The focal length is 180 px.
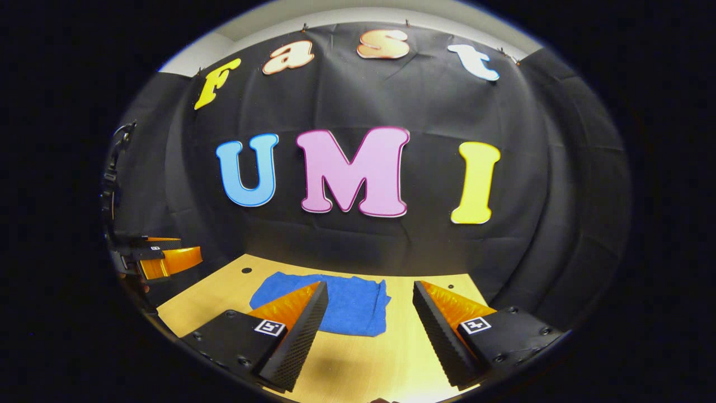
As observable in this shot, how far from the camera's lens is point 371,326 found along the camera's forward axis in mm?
389

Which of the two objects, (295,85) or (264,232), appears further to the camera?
(264,232)

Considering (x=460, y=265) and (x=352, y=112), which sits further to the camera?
(x=460, y=265)

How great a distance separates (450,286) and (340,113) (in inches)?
30.93

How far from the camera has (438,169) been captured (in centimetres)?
49.3

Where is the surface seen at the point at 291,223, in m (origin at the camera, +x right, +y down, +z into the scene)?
(-0.248, 0.074, 0.624)

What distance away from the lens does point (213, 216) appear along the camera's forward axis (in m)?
0.659

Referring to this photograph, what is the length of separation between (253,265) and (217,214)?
0.327 meters

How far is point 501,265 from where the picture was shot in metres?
0.560

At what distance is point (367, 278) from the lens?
65.2 centimetres

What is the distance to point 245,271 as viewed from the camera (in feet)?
2.080

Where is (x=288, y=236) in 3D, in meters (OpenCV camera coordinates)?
(-0.275, 0.135, 0.649)

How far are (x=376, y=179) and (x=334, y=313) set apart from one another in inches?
18.83

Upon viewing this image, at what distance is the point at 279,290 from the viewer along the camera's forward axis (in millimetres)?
546

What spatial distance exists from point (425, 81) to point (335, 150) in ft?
1.328

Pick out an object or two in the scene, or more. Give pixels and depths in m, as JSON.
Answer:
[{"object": "garment", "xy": [347, 304], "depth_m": 0.489}]

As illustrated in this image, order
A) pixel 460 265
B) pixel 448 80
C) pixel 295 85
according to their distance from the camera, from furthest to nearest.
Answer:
pixel 460 265 → pixel 295 85 → pixel 448 80

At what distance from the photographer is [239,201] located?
2.010 ft
